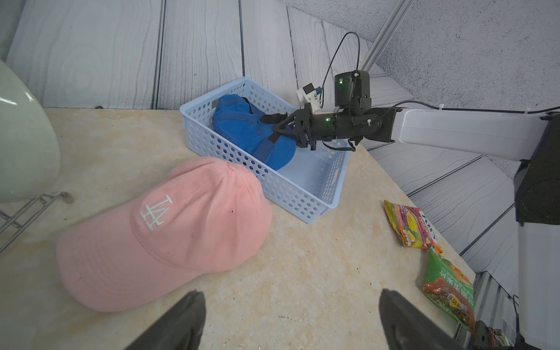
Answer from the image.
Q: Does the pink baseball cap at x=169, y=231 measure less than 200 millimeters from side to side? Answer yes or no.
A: Yes.
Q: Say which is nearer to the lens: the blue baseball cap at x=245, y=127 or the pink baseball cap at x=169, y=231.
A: pink baseball cap
